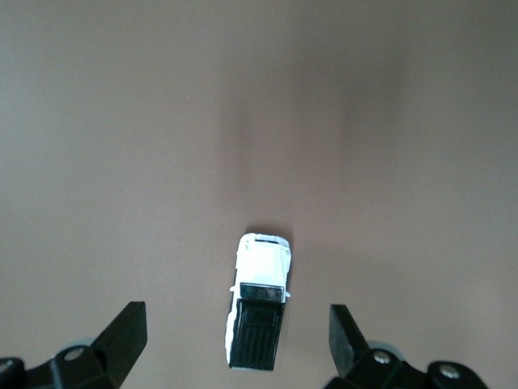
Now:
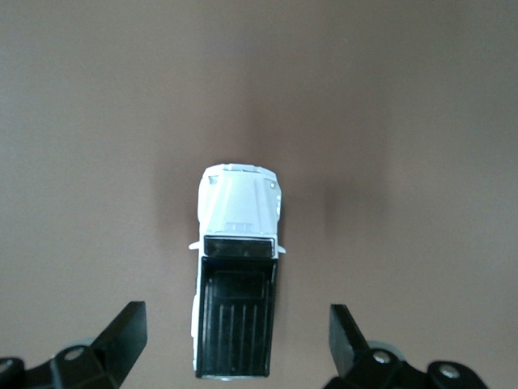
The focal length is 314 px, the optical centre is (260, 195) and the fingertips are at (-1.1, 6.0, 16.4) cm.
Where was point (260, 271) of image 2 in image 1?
[273, 310]
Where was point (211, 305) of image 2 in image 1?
[242, 327]
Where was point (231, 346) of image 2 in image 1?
[251, 352]
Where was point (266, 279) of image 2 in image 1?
[276, 315]
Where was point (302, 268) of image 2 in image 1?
[303, 300]
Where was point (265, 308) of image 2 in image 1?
[274, 331]
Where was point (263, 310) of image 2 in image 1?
[273, 333]
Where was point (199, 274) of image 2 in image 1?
[236, 307]
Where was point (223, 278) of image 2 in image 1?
[250, 312]
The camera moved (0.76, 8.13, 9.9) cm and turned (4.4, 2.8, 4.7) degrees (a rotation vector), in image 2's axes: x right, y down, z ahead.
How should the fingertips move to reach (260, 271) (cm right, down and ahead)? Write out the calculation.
In image 1: (273, 310)
Lens distortion: small
Without the rotation = (273, 310) rotated by (-4.4, -2.8, -4.7) degrees = (268, 337)
Disparity in y = 337 - 271 = 66 px
Pixels from centre = 337 - 195 = 142 px
Depth = (focal length × move down - pixels from centre × move ahead) / disparity = (314 × 8.13 - 142 × 9.9) / 66 = (2552.82 - 1405.8) / 66 = 1147.02 / 66 = 17.4 cm
Right of the camera = (x - centre x) × depth / focal length = (260 - 260) × 17.4 / 314 = 0.0 cm
Down from the camera = (y - centre y) × depth / focal length = (271 - 195) × 17.4 / 314 = 4.2 cm
From the fingertips = (right, down, depth) - fingertips = (0.0, 4.2, 17.4) - (-1.1, 6.0, 16.4) = (1.1, -1.8, 1.0) cm
Would closing now pinch that exact spot? maybe
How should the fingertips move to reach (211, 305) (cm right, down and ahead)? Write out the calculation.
In image 1: (242, 327)
Lens distortion: small
Without the rotation = (242, 327) rotated by (-4.4, -2.8, -4.7) degrees = (238, 359)
Disparity in y = 359 - 305 = 54 px
Pixels from centre = 359 - 195 = 164 px
Depth = (focal length × move down - pixels from centre × move ahead) / disparity = (314 × 8.13 - 164 × 9.9) / 54 = (2552.82 - 1623.6) / 54 = 929.22 / 54 = 17.2 cm
Right of the camera = (x - centre x) × depth / focal length = (211 - 260) × 17.2 / 314 = -2.7 cm
Down from the camera = (y - centre y) × depth / focal length = (305 - 195) × 17.2 / 314 = 6.0 cm
From the fingertips = (right, down, depth) - fingertips = (-2.7, 6.0, 17.2) - (-1.1, 6.0, 16.4) = (-1.6, 0.0, 0.8) cm
Would closing now pinch that exact spot? maybe
